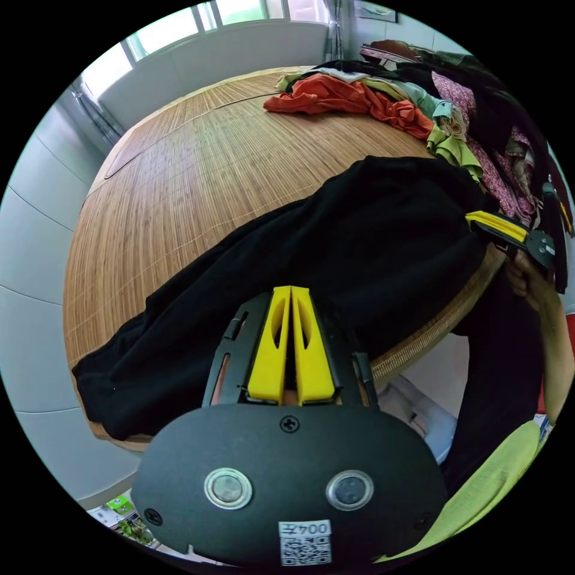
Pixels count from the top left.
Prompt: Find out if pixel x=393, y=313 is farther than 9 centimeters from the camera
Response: yes

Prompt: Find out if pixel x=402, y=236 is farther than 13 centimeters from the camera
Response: yes

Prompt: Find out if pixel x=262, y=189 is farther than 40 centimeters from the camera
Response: no

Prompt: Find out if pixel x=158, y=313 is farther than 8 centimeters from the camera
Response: yes

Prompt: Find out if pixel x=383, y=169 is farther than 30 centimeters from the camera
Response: no

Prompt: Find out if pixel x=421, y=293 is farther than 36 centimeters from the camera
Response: no

